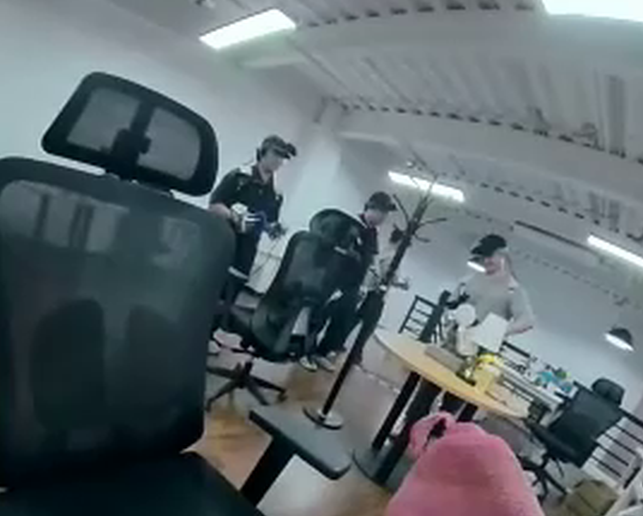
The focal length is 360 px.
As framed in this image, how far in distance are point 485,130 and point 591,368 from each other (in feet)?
11.544

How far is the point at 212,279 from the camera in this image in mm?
792

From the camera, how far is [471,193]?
574.6cm

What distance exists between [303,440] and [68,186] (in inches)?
23.91

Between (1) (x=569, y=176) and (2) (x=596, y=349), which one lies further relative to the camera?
(2) (x=596, y=349)

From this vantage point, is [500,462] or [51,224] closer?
[500,462]

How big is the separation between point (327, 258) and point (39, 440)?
1522mm

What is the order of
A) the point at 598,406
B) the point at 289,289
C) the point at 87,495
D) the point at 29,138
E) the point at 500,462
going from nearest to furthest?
the point at 500,462
the point at 87,495
the point at 289,289
the point at 598,406
the point at 29,138

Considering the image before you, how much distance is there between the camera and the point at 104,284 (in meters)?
0.606

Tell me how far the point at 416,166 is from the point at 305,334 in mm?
4049

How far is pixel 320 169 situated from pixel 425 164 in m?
1.489

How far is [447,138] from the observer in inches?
173.83

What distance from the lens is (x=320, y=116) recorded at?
5.503 meters

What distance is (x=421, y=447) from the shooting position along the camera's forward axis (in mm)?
185

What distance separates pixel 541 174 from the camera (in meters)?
3.646

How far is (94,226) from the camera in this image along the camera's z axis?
0.603m

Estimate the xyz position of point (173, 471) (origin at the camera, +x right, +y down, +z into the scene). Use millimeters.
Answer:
(-324, 435, 644)

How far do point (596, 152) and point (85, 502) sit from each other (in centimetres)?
439.8

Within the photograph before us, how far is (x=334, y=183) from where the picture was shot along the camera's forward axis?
5.649 metres

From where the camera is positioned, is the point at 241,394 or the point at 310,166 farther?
the point at 310,166

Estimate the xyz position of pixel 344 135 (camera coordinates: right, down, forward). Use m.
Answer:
(0.329, -1.826, 5.603)

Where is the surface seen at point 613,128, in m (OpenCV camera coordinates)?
(2.475, -1.312, 2.802)

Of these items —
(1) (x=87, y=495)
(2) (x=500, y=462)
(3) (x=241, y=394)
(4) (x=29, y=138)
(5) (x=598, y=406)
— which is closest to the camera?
(2) (x=500, y=462)
